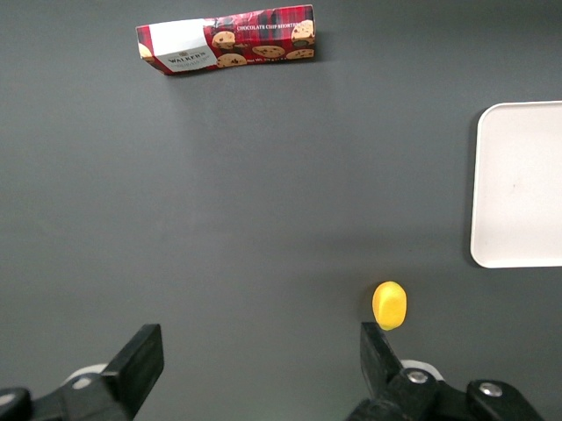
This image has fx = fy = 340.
L/R offset to the red cookie box at (178, 47) from the tips?
Answer:
It comes to 12.5 cm left.
Along the viewing direction, how far away is the red cookie box at (178, 47)?
Answer:
Maybe 44.9 cm.
